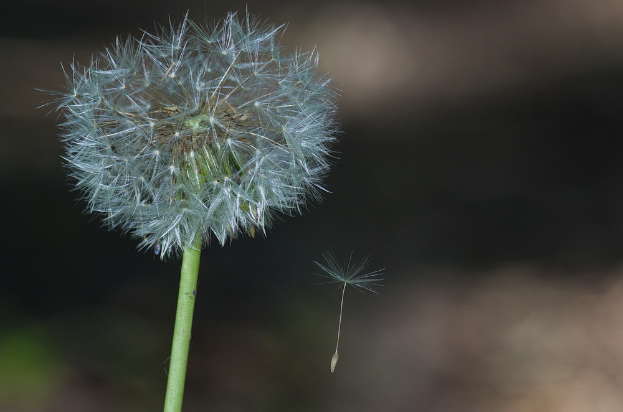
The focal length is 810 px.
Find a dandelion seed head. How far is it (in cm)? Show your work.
Position in the image: (197, 132)
Edges: (67, 147), (334, 115)
Apparent span = √((334 - 67)² + (147 - 115)²) = 269 px
Actual span ≈ 3.4 cm
Depth = focal length × actual span / apparent span = 810 × 3.4 / 269 = 10.2 cm
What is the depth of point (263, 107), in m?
0.10
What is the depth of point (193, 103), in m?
0.10
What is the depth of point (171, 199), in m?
0.10
